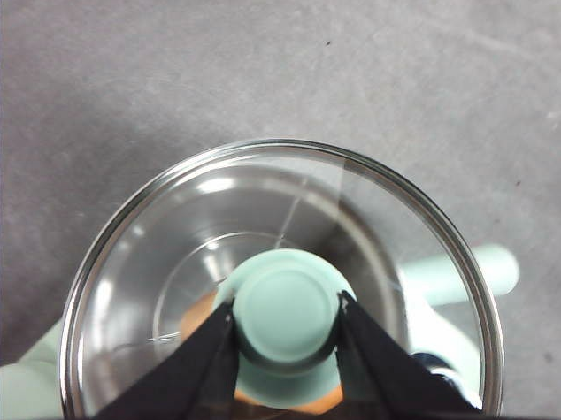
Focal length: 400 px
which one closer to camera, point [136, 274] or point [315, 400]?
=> point [315, 400]
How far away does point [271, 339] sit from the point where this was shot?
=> ~10.6 cm
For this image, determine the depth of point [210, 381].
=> ~9.0 cm
